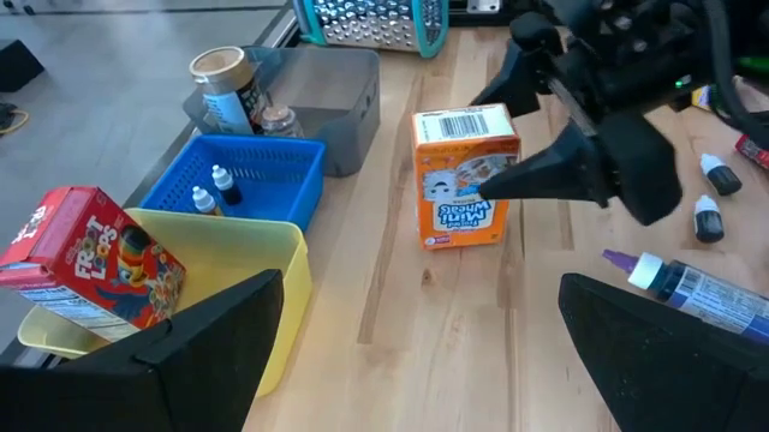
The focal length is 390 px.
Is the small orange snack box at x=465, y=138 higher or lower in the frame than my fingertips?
Higher.
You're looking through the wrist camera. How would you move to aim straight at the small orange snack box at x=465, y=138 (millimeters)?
42 mm right, then 17 mm up.
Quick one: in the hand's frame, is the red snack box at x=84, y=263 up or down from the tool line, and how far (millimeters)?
62 mm down.
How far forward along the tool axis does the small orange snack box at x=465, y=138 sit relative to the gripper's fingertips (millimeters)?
171 mm.
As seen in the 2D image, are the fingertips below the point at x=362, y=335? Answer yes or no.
No.
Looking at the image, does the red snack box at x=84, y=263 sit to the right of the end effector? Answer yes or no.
No.
